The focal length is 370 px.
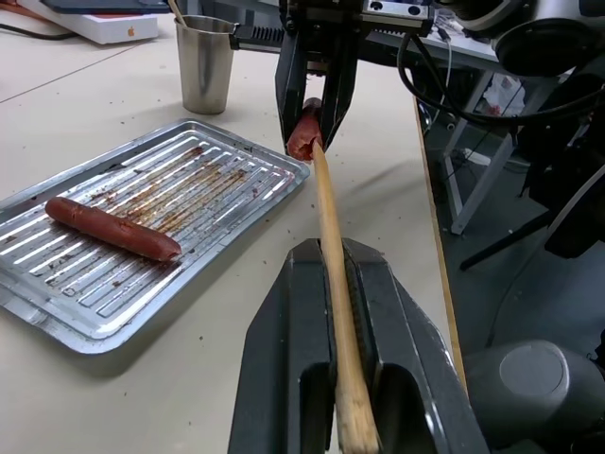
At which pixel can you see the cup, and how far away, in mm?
(205, 61), 382 mm

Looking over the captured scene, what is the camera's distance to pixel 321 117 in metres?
0.193

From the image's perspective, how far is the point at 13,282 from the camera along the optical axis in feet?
0.650

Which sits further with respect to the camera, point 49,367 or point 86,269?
point 86,269

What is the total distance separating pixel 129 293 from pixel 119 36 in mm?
492

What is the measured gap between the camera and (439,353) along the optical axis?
2.46 inches

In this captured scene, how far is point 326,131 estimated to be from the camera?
0.194 metres

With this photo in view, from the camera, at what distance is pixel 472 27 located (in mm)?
294

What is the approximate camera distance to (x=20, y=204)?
244 millimetres

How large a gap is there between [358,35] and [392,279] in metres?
0.171

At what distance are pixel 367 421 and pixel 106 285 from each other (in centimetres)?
18.9

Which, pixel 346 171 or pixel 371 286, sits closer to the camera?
pixel 371 286

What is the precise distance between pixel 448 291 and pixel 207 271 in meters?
0.161

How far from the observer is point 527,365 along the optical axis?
13.58 inches

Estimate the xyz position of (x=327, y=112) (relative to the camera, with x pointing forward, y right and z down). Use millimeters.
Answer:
(191, 15, -61)

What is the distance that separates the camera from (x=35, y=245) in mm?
223

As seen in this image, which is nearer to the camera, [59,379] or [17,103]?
[59,379]

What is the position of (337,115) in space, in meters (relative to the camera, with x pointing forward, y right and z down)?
(0.191, 0.020, -0.059)
